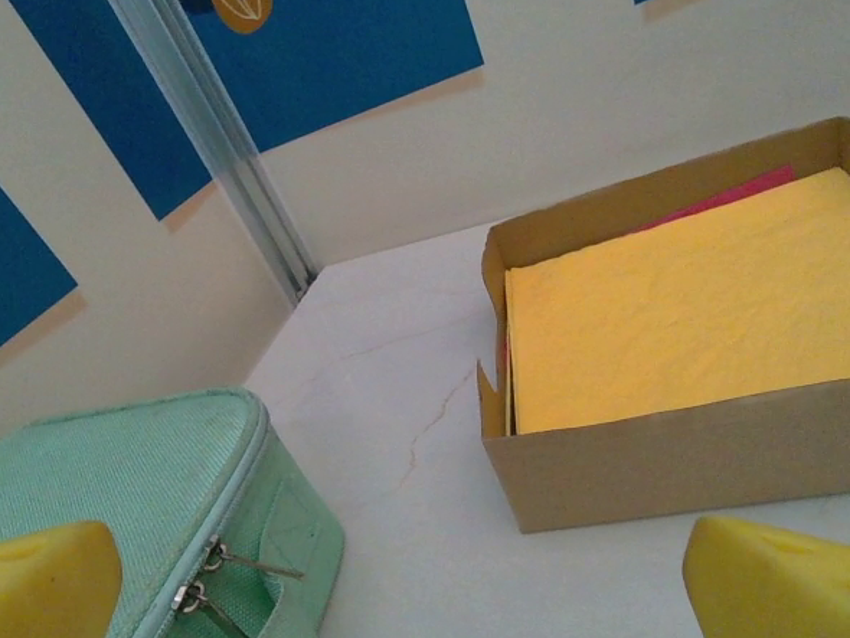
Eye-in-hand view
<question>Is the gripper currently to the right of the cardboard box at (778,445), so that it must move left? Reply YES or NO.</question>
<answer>NO.</answer>
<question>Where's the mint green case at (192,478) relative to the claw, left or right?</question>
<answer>Left.</answer>
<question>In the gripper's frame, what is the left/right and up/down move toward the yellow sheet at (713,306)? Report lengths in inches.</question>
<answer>6.4 in right, 1.5 in down.</answer>
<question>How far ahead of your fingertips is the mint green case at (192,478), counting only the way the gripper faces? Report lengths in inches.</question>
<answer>4.1 in.</answer>
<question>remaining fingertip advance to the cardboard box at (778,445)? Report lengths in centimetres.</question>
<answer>9.3 cm.</answer>
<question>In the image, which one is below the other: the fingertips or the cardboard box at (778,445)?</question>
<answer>The fingertips.</answer>
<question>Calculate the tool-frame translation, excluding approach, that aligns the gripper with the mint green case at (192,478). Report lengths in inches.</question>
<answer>3.1 in left, 2.9 in down.</answer>
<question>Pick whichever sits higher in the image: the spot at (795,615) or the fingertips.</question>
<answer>The fingertips.</answer>
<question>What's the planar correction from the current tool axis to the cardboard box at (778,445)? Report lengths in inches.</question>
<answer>5.3 in right, 1.9 in down.</answer>
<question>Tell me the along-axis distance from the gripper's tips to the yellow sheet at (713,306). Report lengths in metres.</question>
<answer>0.197 m.</answer>
